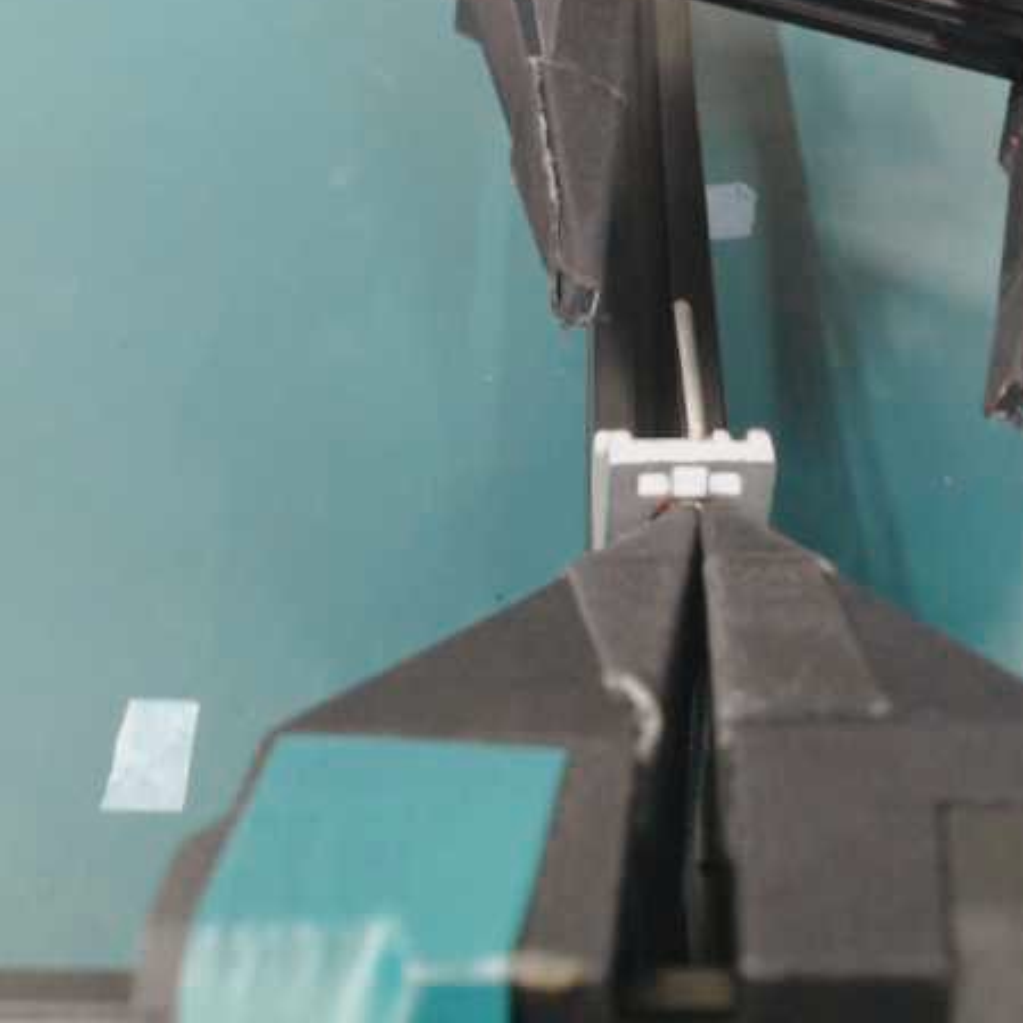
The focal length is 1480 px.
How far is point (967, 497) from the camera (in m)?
0.258
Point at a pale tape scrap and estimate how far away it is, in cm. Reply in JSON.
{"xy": [151, 755], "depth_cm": 20.7}
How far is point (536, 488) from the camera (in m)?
0.249
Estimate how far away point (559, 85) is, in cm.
19.3
